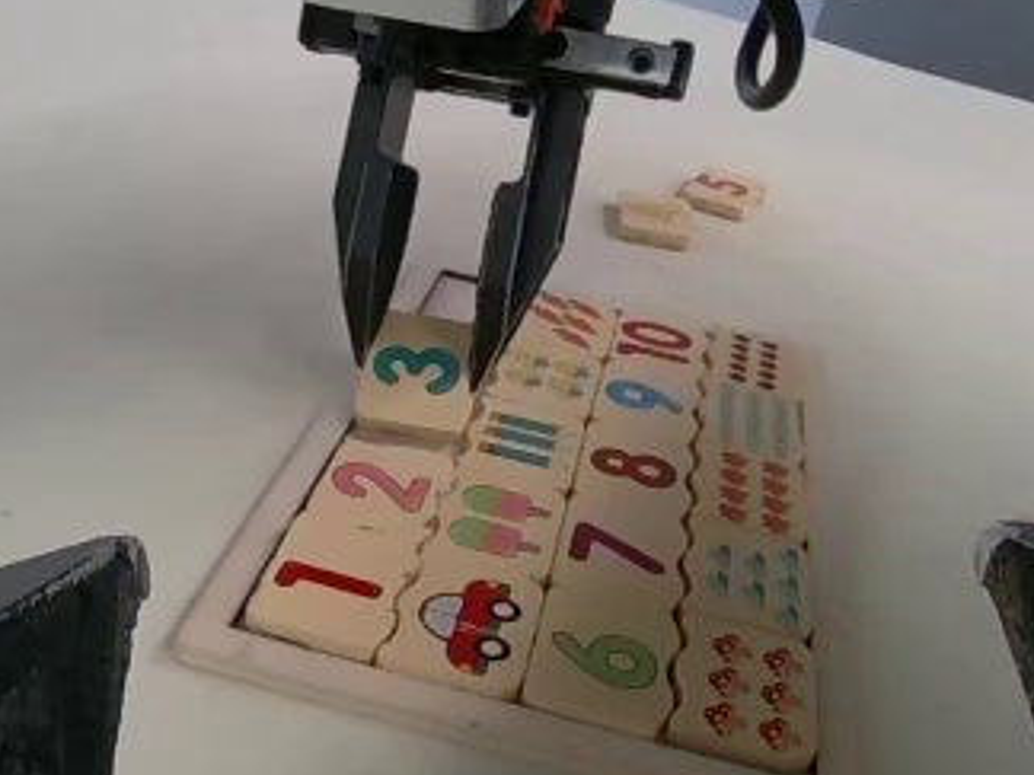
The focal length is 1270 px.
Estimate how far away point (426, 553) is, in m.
0.284
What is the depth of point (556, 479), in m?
0.314
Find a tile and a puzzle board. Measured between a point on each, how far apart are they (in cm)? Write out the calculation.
Tile: at (601, 649), depth ≈ 26.5 cm
Puzzle board: at (553, 569), depth ≈ 28.5 cm
Difference across the image ≈ 1.7 cm
Depth difference = 28.5 - 26.5 = 2.0 cm
Straight-line distance = √(difference across the image² + depth difference²) = √(1.7² + 2.0²) = 2.6 cm
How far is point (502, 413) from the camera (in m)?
0.338
